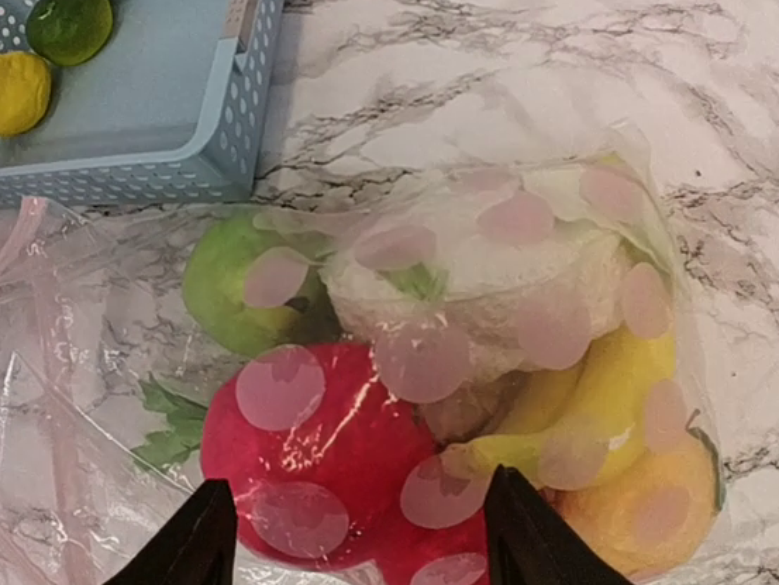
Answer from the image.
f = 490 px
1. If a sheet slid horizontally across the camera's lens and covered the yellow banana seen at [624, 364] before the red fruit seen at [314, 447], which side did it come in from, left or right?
right
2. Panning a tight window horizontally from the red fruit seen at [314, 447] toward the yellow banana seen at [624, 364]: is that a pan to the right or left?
right
